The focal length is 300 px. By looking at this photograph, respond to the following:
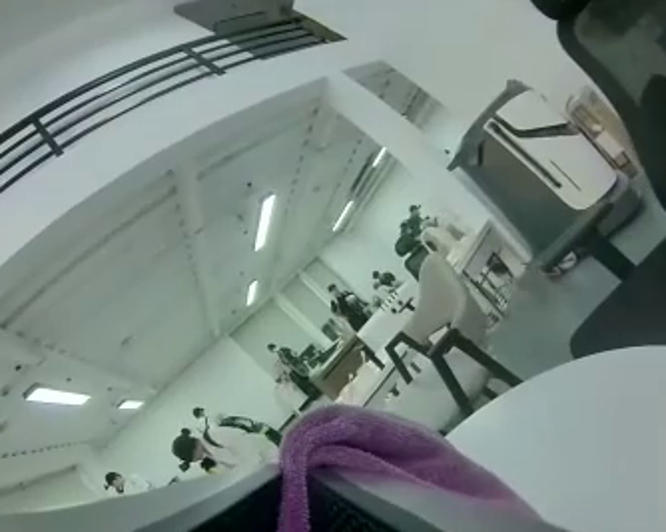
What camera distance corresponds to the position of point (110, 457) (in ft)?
11.994

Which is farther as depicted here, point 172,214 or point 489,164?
point 172,214

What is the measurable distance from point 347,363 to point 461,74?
3.433 meters

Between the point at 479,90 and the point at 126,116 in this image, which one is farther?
the point at 479,90

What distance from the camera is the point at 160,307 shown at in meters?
3.695

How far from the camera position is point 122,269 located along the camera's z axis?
8.432ft

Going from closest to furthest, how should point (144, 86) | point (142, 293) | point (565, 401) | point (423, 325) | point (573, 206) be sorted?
point (565, 401) < point (423, 325) < point (573, 206) < point (144, 86) < point (142, 293)

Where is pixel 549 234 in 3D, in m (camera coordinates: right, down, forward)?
(1.393, -0.243, 1.779)

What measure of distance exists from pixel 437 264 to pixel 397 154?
6.141 ft

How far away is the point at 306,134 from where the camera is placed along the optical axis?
376.2 centimetres

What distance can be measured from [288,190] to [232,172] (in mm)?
1377

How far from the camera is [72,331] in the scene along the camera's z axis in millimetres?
2389

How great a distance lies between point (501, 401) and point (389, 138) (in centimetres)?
265.9

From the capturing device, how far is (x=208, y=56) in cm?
267.1

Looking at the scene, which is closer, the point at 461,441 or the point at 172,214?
the point at 461,441

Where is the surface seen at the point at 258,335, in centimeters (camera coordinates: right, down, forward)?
(-131.3, 121.3, 509.1)

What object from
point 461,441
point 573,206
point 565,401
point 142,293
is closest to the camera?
point 565,401

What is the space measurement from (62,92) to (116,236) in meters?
1.524

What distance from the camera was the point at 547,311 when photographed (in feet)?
5.473

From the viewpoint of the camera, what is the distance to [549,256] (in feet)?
2.291

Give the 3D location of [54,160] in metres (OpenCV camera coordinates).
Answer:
(-1.830, -0.800, 1.546)

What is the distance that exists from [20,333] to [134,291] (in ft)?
4.318

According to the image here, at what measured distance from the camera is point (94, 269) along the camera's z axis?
7.342 ft
